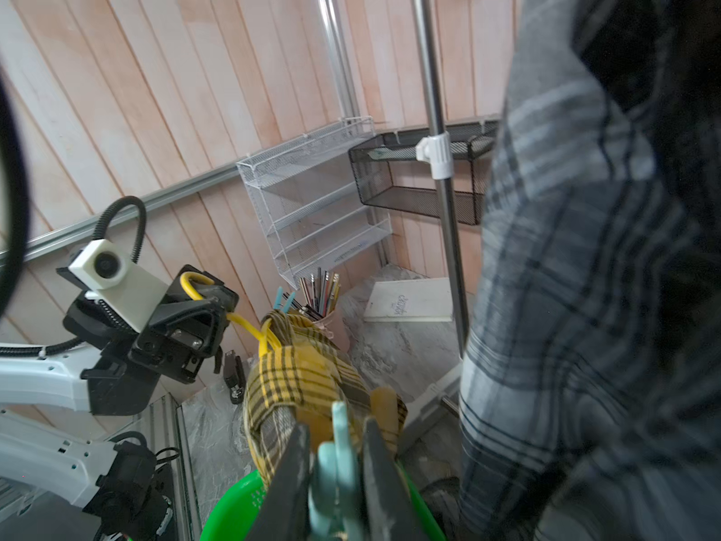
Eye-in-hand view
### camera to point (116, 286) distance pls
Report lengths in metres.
0.236 m

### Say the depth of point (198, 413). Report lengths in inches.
26.6 in

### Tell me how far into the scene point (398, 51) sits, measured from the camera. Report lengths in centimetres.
65.6 cm

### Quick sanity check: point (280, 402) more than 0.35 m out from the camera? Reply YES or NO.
NO

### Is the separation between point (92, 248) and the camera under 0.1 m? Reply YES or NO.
NO

